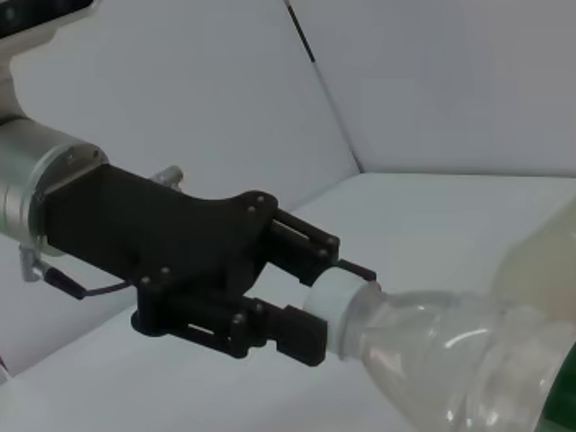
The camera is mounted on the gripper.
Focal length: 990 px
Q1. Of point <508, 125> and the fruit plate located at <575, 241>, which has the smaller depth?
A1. the fruit plate located at <575, 241>

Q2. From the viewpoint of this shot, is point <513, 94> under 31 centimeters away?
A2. no

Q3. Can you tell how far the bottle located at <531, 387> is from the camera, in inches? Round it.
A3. 14 inches

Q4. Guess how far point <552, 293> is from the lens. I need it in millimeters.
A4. 513 millimeters

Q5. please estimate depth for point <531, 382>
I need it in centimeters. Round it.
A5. 34 centimeters

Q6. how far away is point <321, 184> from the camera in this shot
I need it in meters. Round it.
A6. 1.01 meters

